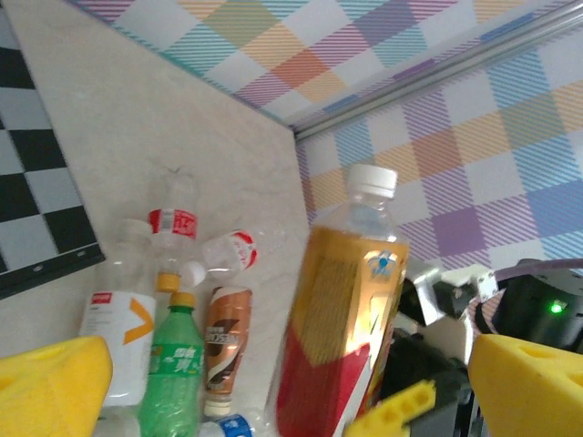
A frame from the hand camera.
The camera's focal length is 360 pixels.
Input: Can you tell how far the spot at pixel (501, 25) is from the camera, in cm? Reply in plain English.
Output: Looks like 66 cm.
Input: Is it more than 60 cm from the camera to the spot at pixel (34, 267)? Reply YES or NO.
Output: NO.
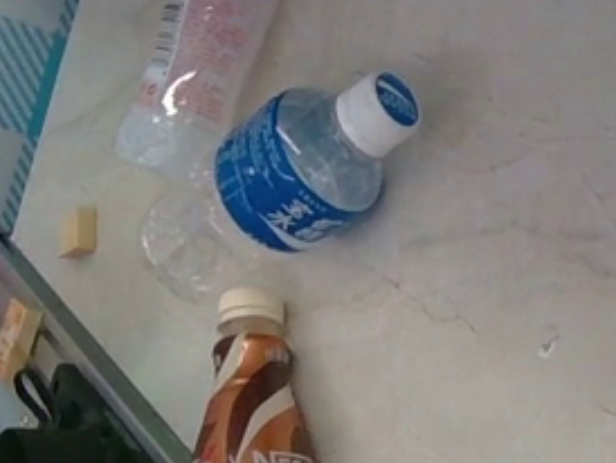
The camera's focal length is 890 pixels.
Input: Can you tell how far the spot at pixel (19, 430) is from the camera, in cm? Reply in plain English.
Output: Looks like 52 cm.
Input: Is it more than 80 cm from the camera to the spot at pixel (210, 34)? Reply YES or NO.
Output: NO.
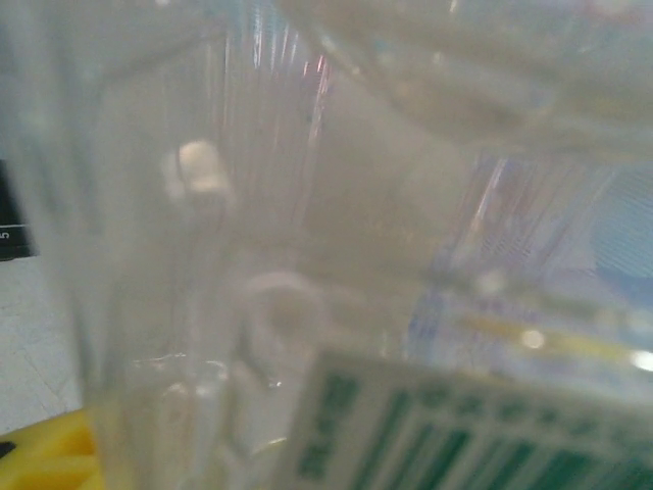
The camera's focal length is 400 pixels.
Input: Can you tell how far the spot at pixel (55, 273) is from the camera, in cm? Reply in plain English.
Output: Looks like 30 cm.
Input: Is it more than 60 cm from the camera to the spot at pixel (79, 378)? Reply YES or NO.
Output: NO.
